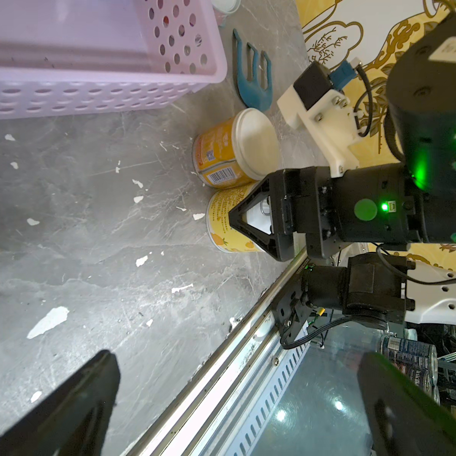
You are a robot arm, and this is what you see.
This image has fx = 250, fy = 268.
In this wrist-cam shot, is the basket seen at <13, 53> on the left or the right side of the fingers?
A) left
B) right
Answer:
A
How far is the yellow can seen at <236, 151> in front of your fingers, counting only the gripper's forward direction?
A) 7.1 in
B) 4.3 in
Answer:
A
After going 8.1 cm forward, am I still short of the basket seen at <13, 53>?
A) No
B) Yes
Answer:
B
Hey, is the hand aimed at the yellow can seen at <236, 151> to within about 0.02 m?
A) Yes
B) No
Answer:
B
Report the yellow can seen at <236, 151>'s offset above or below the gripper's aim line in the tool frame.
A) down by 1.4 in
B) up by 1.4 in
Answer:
B
